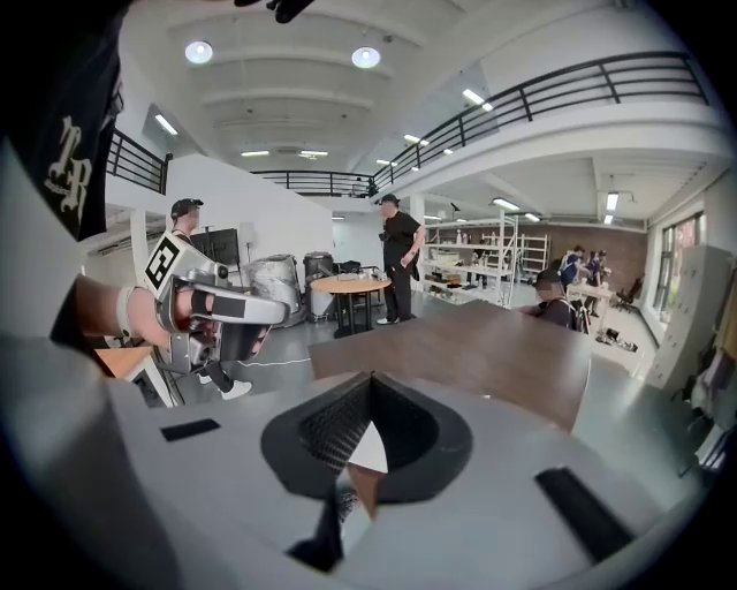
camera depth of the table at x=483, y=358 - 0.58 meters
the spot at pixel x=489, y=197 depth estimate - 3.75 meters
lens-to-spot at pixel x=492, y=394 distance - 0.41 meters
